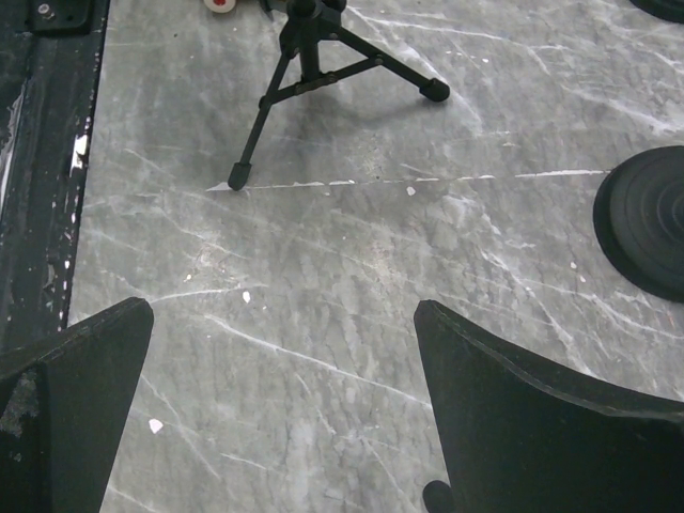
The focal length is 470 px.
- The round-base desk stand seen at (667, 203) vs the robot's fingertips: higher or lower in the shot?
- The round-base desk stand seen at (667, 203) is higher in the shot.
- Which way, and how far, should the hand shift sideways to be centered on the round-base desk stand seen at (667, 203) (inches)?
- Best guess: 9.9 in right.
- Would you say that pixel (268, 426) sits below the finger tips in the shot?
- Yes.
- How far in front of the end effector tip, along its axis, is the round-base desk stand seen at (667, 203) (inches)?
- 5.6 in more.
